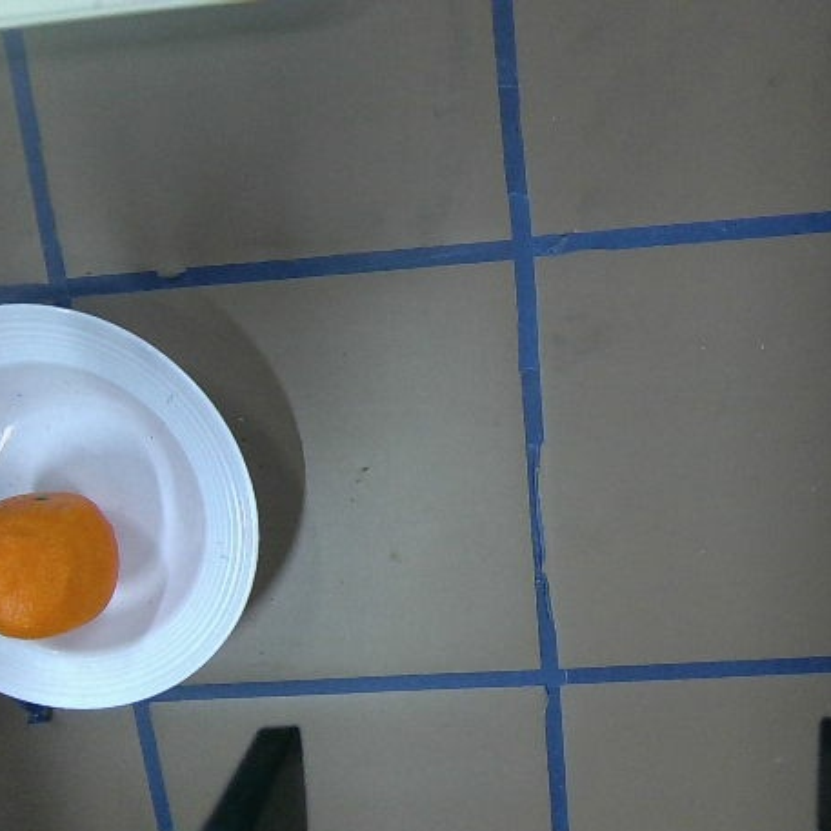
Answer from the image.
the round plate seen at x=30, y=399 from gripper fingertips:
39 cm.
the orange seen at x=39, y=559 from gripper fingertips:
34 cm.
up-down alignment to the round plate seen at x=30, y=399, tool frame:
5 cm up.
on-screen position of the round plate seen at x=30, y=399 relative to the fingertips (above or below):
Above.
